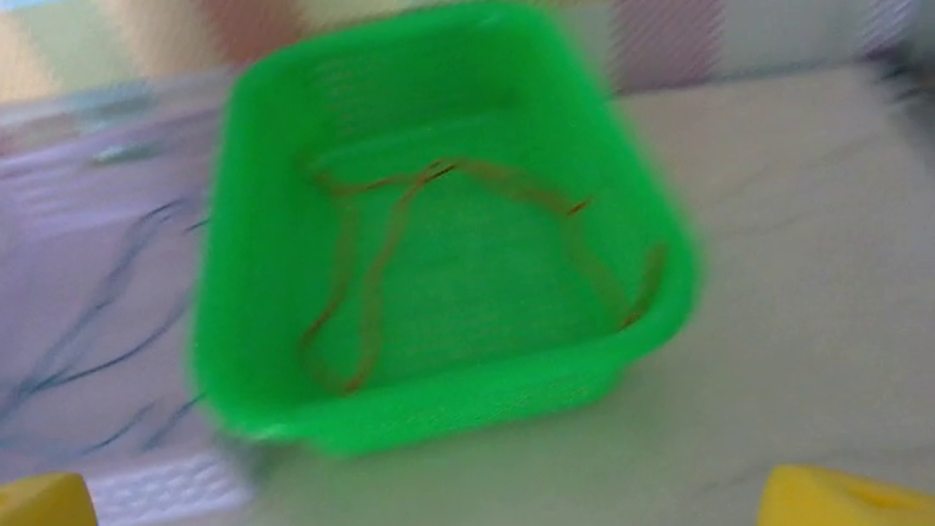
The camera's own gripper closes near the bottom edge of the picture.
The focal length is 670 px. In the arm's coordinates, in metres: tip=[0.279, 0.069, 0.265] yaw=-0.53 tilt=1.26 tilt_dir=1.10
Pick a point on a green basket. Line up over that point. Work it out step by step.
Green basket: at (445, 227)
Spot straight below the gripper: below the picture
Gap right in the picture ≈ -0.028 m
Gap up in the picture ≈ 0.329 m
Picture right, in the arm's axes = (cos(yaw), sin(yaw)) = (cos(-0.53), sin(-0.53)) = (0.863, -0.506)
Picture up, in the arm's axes = (-sin(yaw), cos(yaw)) = (0.506, 0.863)
Move = gap right × picture right + gap up × picture up = -0.028 × (0.863, -0.506) + 0.329 × (0.506, 0.863) = (0.142, 0.298) m
Target = tip + move = (0.279, 0.069) + (0.142, 0.298) = (0.421, 0.367) m
Distance to move = √(0.142² + 0.298²) = 0.330 m
Already lined up (within 0.02 m)? 0.330 ≥ 0.02, so no
